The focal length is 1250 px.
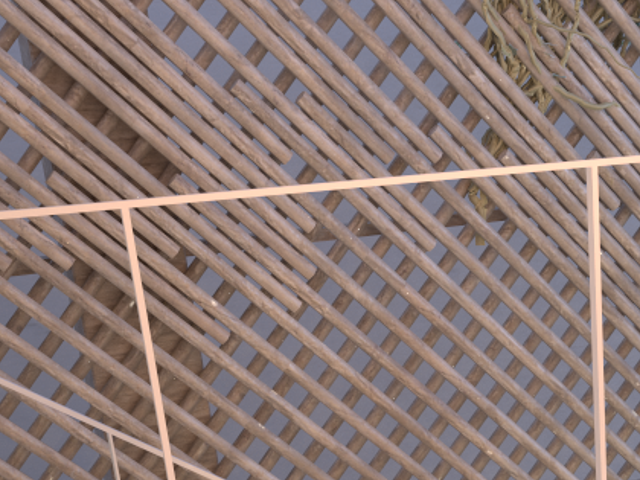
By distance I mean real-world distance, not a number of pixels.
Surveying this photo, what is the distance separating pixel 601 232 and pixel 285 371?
883 millimetres

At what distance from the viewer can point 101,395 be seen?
285 cm

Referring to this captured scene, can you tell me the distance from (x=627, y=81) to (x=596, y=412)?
175 centimetres

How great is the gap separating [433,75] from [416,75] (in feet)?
4.85

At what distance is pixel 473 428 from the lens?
316 cm

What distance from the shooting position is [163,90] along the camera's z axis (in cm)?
288

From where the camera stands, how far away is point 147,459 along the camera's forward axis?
2.95 m

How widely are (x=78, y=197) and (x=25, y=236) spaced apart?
0.14 meters

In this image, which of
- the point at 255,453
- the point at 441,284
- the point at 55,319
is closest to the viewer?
the point at 55,319

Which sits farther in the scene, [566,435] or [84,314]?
[566,435]

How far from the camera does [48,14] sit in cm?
280

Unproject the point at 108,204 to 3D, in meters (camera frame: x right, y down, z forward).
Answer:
(-0.23, -0.03, 1.49)

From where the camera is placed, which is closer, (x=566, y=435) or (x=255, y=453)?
(x=566, y=435)

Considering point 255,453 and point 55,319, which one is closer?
point 55,319

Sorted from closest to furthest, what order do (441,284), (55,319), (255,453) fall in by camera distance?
(55,319) → (441,284) → (255,453)

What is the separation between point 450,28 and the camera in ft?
10.1

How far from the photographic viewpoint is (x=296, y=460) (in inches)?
118

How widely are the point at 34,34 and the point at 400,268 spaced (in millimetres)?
918

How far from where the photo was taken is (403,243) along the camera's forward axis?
3.07 meters

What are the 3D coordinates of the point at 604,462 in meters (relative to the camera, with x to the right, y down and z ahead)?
(0.38, 0.28, 1.65)

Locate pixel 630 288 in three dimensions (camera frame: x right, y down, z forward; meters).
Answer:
(0.79, 0.11, 3.29)

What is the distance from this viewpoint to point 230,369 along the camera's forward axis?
2.95 m

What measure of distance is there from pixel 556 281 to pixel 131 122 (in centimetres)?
228
